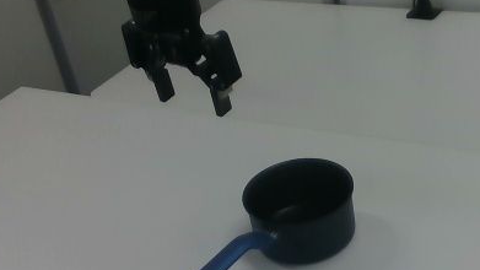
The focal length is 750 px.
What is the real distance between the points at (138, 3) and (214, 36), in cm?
8.6
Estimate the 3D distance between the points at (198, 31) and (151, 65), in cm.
8.7
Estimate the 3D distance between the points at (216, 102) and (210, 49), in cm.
7.3
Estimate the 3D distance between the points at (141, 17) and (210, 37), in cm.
7.5
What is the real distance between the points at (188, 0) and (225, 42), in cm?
5.8
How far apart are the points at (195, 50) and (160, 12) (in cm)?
6.0
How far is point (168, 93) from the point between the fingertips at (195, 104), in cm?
4.4
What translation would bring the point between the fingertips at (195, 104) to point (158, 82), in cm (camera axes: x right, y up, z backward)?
-4.5, 2.7, -0.1
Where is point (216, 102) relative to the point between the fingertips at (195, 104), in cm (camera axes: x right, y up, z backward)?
3.1, -0.1, 4.4
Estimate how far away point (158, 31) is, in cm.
79.8
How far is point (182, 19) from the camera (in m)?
0.798
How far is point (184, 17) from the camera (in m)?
0.799
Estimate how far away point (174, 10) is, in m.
0.788
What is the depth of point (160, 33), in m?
0.800
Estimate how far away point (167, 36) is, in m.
0.832
